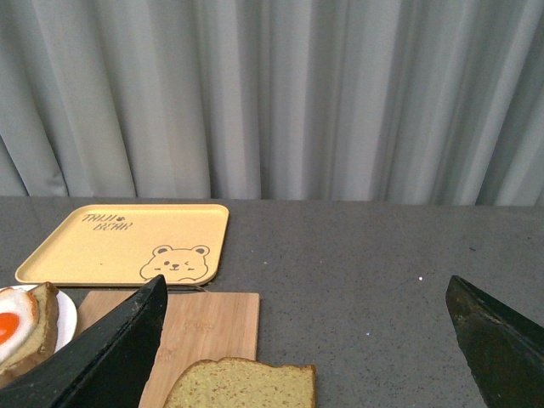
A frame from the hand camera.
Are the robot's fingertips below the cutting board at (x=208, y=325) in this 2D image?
no
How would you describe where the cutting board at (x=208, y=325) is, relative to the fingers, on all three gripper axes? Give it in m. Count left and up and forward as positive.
[+0.088, -0.266, +0.214]
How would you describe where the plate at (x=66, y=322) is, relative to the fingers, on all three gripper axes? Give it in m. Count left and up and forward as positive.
[+0.258, -0.254, +0.205]
